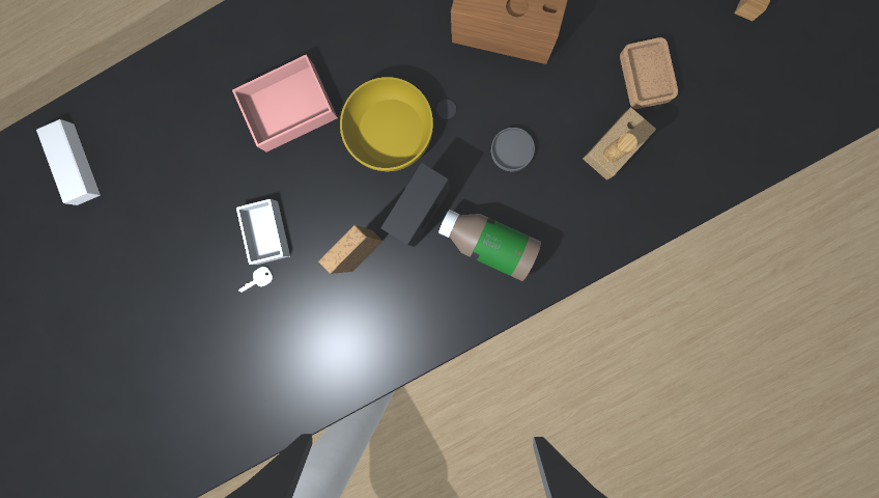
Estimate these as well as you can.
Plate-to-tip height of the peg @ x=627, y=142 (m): 0.049 m
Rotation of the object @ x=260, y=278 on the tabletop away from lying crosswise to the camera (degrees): 31°
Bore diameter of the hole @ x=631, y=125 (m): 0.009 m
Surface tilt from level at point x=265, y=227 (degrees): 0°
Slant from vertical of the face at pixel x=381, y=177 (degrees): 90°
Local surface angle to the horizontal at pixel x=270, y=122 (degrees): 0°
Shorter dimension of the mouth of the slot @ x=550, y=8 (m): 0.008 m
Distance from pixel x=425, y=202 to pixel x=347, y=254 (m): 0.098 m
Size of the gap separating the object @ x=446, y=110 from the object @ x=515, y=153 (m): 0.057 m
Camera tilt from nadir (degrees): 3°
